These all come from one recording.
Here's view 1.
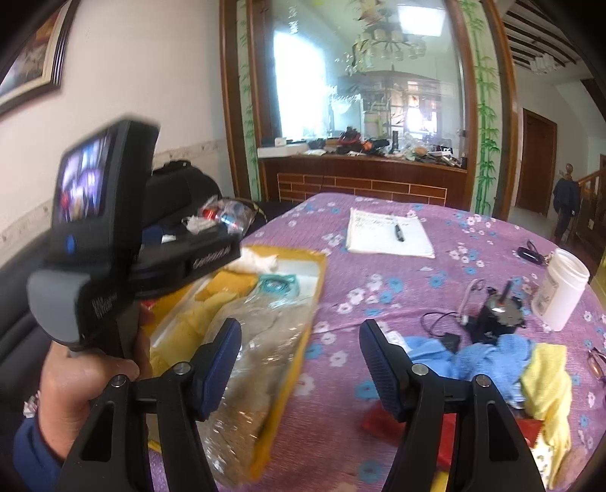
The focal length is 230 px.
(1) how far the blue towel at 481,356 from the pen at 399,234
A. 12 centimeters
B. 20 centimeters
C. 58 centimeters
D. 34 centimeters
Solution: D
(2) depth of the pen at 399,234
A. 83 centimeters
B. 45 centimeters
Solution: B
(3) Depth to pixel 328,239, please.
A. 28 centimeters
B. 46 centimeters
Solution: B
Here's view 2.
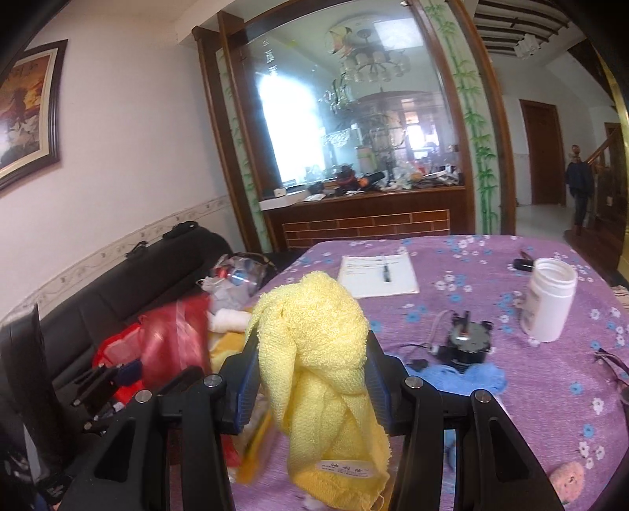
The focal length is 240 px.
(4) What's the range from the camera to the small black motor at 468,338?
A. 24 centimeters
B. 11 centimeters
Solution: A
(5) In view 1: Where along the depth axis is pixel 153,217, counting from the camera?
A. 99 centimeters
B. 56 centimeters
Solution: A
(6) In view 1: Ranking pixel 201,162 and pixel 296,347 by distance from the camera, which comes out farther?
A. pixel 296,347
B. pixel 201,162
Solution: B
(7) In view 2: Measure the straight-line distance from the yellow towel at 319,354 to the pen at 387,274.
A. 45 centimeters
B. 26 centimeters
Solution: A
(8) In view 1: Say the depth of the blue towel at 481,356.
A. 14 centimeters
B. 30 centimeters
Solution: A
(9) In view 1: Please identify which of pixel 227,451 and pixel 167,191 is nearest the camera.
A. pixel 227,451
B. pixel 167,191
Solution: A
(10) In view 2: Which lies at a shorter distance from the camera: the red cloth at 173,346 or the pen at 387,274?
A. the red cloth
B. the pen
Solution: A
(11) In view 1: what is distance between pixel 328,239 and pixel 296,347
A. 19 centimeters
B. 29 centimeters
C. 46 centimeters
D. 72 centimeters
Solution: B
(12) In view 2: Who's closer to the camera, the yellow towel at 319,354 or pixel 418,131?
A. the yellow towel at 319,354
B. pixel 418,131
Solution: A
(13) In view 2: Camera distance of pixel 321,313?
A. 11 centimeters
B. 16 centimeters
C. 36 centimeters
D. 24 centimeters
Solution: A
